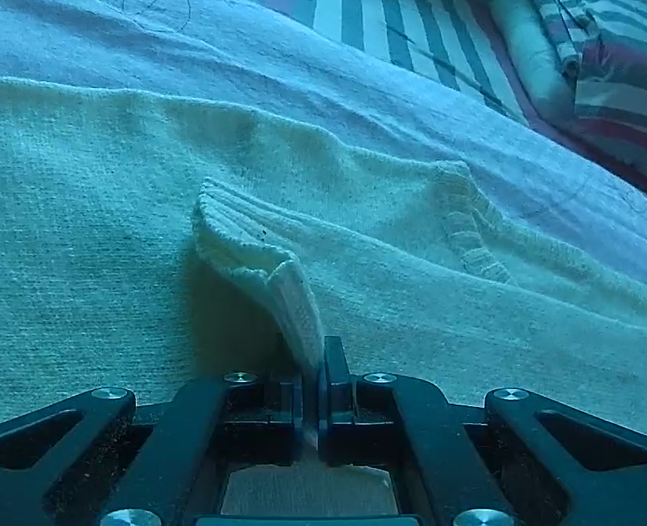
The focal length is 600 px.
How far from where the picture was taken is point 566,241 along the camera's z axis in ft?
0.90

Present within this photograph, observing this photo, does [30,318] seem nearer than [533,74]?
Yes

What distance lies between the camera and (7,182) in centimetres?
14.8

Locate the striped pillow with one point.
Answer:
[628, 69]

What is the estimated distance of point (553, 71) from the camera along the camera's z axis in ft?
4.08

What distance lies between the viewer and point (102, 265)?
148 millimetres

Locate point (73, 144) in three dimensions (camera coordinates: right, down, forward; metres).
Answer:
(-0.075, -0.035, 0.167)

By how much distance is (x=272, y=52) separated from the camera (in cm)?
26.4

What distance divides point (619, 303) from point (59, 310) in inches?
9.23

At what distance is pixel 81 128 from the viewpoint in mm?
173

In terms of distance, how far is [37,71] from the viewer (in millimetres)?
189

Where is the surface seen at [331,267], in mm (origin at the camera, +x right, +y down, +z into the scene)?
(2, 1, 174)

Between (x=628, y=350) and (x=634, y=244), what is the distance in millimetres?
118

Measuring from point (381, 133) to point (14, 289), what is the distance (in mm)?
174

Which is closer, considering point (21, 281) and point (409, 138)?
point (21, 281)

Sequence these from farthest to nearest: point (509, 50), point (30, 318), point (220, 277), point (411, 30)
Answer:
point (509, 50)
point (411, 30)
point (220, 277)
point (30, 318)

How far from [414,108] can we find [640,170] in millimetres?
1202

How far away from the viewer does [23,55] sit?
0.19 m
